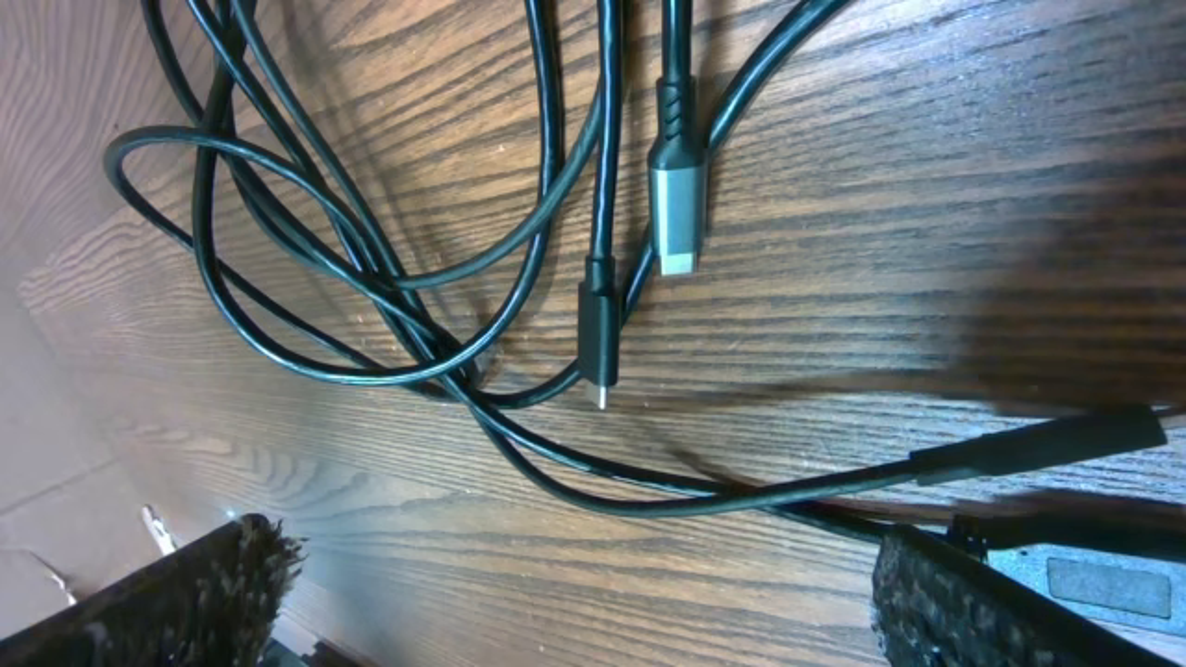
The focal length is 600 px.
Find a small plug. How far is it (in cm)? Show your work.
Position in the image: (677, 158)
Edges: (678, 78), (678, 273)
Apparent size = 273 - 78 = 195 px
Real size ~ 3.9 cm
Distance = focal length * real size / apparent size = 600 * 3.9 / 195 = 12.0 cm
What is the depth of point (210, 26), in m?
0.163
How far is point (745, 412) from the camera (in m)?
0.144
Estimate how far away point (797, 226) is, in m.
0.118
